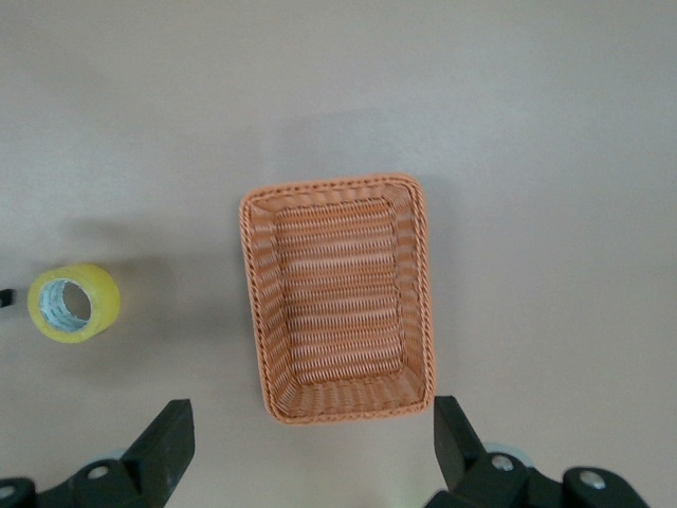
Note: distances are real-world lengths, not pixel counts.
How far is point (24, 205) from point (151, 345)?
0.275 metres

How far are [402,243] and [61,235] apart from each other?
0.502 metres

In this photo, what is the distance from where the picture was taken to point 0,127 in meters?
0.578

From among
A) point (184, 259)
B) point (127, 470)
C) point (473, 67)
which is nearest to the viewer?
point (127, 470)

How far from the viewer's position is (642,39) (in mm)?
547

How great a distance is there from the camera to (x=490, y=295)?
60.8 centimetres

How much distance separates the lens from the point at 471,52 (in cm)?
55.4

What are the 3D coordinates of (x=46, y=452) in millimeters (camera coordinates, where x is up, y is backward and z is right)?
(-318, -656, -477)

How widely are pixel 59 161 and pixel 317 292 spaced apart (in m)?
0.418

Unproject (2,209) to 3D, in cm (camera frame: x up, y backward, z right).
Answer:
(6.9, -59.6, -49.8)

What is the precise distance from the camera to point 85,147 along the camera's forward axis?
0.581 m

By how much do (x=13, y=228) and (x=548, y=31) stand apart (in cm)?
81.2

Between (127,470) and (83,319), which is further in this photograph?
(83,319)

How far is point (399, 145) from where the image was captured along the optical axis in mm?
575

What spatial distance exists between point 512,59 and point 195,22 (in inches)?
17.17

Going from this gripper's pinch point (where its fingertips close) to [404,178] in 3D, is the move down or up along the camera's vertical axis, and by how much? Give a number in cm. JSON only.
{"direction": "up", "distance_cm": 16.0}

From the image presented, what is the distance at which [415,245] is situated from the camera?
548 millimetres

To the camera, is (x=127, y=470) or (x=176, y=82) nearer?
(x=127, y=470)

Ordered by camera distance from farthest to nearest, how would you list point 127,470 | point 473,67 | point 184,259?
point 184,259 → point 473,67 → point 127,470

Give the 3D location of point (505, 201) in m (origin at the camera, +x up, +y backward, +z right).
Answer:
(0.078, -0.586, 0.235)

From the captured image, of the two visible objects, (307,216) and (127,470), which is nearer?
(127,470)

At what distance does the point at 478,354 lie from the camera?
623 mm

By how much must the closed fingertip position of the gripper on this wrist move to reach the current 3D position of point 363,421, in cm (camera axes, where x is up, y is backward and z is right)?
(-19.7, -46.9, 4.5)

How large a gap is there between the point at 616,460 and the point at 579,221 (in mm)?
393

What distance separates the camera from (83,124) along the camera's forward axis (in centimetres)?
57.6

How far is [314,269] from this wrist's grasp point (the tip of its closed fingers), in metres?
0.438

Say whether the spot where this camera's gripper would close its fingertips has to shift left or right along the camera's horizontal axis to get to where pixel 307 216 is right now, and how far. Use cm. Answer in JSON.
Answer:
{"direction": "left", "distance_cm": 3.8}
